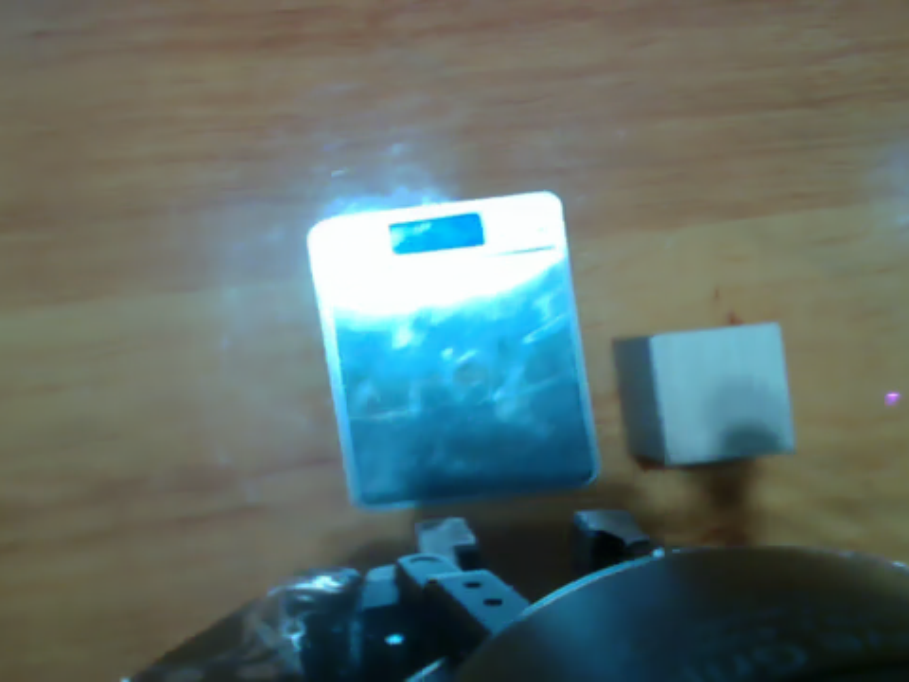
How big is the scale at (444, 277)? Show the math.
Physical span ≈ 12.6 cm
Edges: (432, 204), (474, 499)
Span in the image = √((474 - 432)² + (499 - 204)²) = 298 px
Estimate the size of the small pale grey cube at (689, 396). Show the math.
Physical span ≈ 6.1 cm
Edges: (624, 405), (786, 385)
Span in the image = √((786 - 624)² + (405 - 385)²) = 163 px
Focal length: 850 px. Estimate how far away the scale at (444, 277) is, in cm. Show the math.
Depth = focal length × physical span / span in the image = 850 × 12.6 / 298 = 35.9 cm
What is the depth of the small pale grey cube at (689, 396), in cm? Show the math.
Depth = focal length × physical span / span in the image = 850 × 6.1 / 163 = 31.8 cm
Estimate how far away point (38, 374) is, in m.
0.38
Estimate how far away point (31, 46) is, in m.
0.38
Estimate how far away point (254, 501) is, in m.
0.38
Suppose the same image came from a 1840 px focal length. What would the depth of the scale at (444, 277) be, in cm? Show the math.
Depth = focal length × physical span / span in the image = 1840 × 12.6 / 298 = 77.8 cm
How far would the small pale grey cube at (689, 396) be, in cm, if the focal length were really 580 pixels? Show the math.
Depth = focal length × physical span / span in the image = 580 × 6.1 / 163 = 21.7 cm
